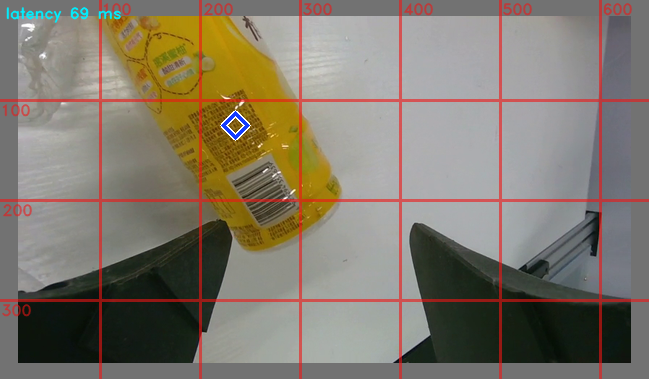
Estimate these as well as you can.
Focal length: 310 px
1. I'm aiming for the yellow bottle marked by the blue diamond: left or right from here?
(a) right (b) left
(b) left
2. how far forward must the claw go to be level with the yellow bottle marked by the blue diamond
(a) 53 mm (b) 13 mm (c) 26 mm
(c) 26 mm
